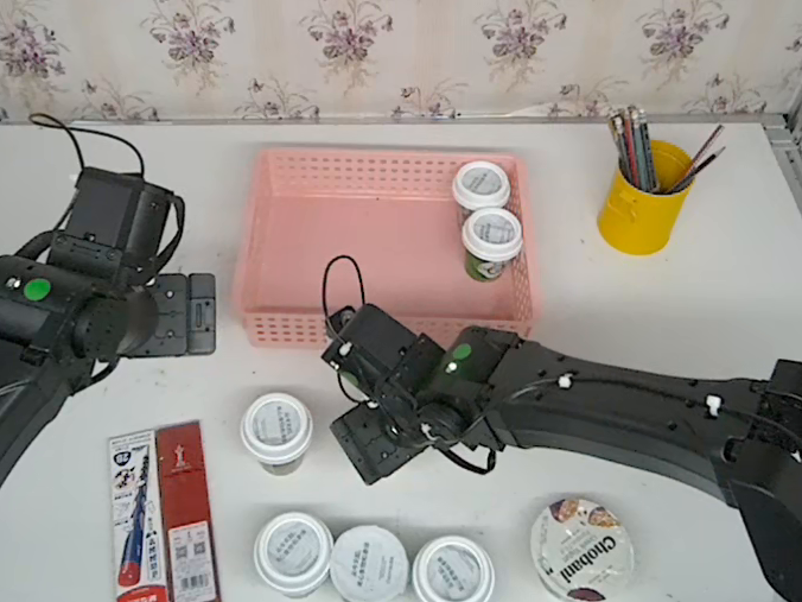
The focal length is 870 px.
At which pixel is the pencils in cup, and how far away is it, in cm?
(635, 143), 101.0 cm
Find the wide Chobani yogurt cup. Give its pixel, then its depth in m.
(583, 550), 0.808 m
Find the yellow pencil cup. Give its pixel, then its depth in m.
(630, 220), 1.030 m
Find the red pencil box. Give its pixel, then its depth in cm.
(191, 546), 84.3 cm
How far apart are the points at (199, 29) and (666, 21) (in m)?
0.62
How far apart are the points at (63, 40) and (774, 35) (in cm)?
96.0
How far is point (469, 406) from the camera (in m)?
0.60
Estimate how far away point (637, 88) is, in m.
1.25
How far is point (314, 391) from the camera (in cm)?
97.2
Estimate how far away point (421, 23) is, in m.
1.15
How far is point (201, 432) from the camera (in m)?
0.93
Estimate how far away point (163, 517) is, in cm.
86.7
